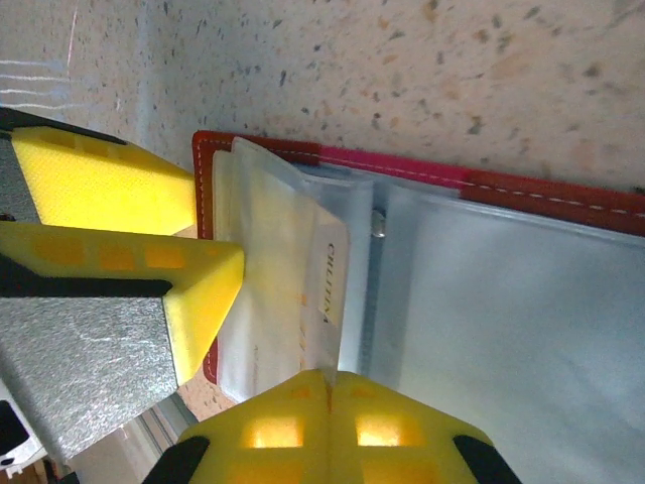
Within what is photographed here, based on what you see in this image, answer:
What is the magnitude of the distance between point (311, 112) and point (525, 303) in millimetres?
71

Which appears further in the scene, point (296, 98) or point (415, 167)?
point (296, 98)

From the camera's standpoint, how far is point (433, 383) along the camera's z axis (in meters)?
0.09

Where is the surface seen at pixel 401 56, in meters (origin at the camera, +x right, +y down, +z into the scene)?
(0.017, -0.041, 0.085)

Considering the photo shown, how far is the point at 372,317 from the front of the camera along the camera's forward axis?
0.10m

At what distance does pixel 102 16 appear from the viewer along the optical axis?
190 millimetres

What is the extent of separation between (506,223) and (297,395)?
0.170ft

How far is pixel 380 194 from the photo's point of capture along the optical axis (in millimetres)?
91

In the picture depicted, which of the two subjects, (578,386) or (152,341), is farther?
(152,341)

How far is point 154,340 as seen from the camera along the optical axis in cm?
9.3

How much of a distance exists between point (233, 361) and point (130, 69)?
0.14 metres

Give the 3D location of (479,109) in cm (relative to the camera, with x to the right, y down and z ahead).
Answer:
(3.0, -2.6, 7.6)

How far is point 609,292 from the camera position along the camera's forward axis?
0.210 feet

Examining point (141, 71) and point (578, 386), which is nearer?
point (578, 386)

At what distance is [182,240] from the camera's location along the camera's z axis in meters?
0.11

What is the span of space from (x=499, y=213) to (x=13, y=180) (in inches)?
5.37

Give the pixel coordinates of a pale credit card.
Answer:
(330,292)

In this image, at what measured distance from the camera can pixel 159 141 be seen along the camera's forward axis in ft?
0.58
